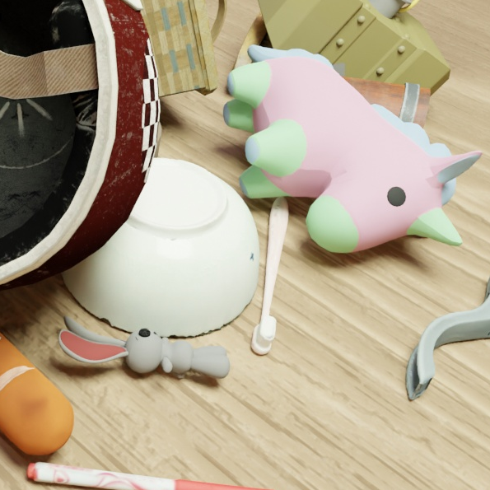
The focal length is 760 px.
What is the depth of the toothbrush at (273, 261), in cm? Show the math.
Edge pixels: (284, 197), (261, 354)
Actual size across the line of sight ≈ 12.3 cm
Size in pixels = √((284 − 261)² + (354 − 197)²) = 159 px
Depth = focal length × actual size / size in pixels = 760 × 12.3 / 159 = 58.8 cm
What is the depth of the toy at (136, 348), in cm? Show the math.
Edge pixels: (58, 339), (229, 363)
Actual size across the line of sight ≈ 11.3 cm
Size in pixels = √((229 − 58)² + (363 − 339)²) = 173 px
Depth = focal length × actual size / size in pixels = 760 × 11.3 / 173 = 49.6 cm
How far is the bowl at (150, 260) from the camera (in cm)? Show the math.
Edge pixels: (234, 188), (121, 330)
Actual size across the line of sight ≈ 13.4 cm
Size in pixels = √((234 − 121)² + (330 − 188)²) = 181 px
Depth = focal length × actual size / size in pixels = 760 × 13.4 / 181 = 56.3 cm
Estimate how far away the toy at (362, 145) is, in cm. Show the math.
Edge pixels: (228, 101), (461, 243)
Actual size across the line of sight ≈ 22.6 cm
Size in pixels = √((461 − 228)² + (243 − 101)²) = 273 px
Depth = focal length × actual size / size in pixels = 760 × 22.6 / 273 = 62.9 cm
